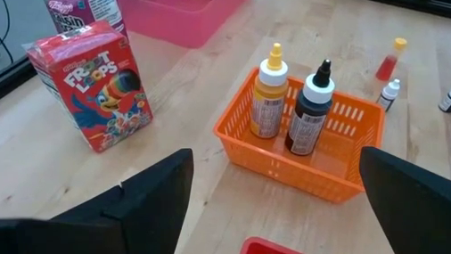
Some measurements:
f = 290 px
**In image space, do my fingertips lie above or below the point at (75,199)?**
above

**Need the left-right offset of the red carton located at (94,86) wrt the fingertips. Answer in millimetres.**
left 155 mm

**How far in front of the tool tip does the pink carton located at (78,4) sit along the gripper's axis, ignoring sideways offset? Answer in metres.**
0.23 m

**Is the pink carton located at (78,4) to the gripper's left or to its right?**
left

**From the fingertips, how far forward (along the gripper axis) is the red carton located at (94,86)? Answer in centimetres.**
16 cm

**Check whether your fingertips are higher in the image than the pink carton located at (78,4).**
no

